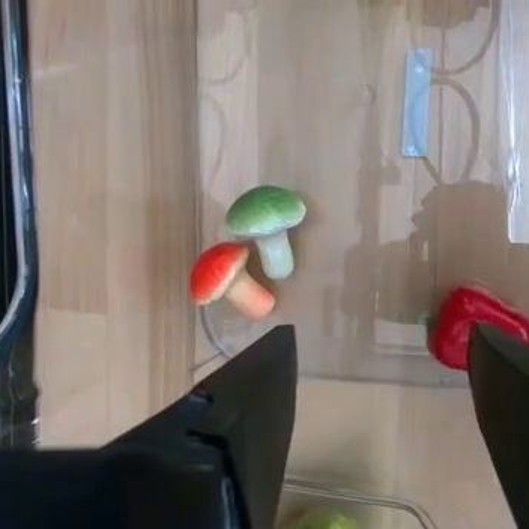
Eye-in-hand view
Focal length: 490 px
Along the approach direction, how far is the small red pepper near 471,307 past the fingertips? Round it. 5 cm
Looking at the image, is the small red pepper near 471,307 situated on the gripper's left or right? right
